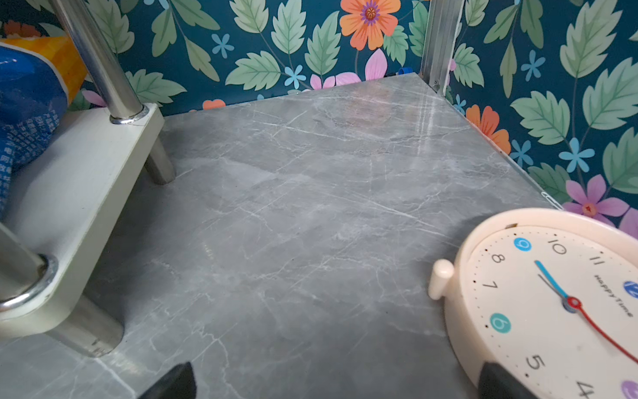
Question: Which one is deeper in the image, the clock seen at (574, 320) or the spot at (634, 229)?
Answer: The spot at (634, 229)

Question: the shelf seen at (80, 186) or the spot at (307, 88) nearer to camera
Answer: The shelf seen at (80, 186)

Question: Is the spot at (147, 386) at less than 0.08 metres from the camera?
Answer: No

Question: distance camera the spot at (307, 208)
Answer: 0.262 metres

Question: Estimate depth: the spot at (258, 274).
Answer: 0.218 metres

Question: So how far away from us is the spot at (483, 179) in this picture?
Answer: 0.267 metres

